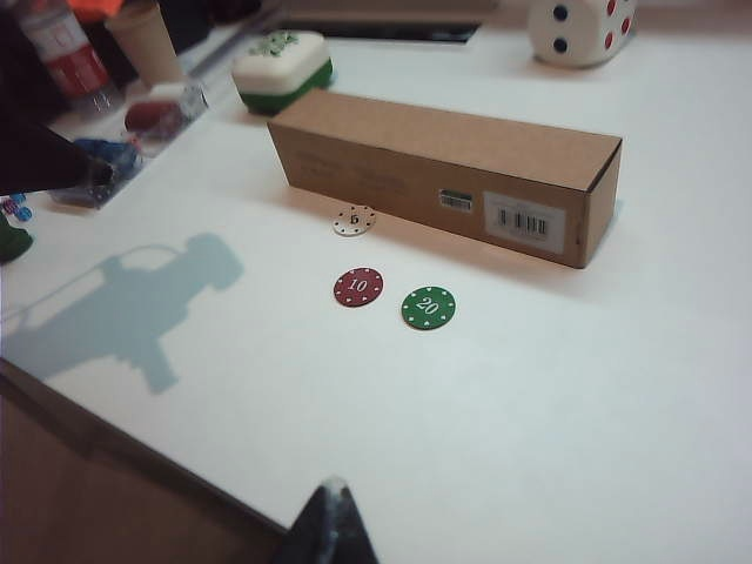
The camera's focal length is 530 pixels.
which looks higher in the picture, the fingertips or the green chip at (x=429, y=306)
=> the green chip at (x=429, y=306)
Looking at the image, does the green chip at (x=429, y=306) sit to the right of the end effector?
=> yes
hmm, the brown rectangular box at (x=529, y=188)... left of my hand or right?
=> right
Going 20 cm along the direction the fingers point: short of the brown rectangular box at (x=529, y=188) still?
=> yes
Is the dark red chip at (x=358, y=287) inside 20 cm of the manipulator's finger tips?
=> no
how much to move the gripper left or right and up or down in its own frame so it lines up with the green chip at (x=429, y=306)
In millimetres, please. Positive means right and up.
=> [37, -132]
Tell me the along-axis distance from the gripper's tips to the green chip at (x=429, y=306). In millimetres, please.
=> 252
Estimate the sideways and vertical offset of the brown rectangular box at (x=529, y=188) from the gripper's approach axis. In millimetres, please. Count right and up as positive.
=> [100, -52]
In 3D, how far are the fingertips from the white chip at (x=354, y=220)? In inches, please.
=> 15
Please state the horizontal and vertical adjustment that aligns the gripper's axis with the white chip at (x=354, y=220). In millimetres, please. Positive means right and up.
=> [-24, -117]
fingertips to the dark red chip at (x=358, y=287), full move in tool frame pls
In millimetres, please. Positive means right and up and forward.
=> [-15, -136, 282]
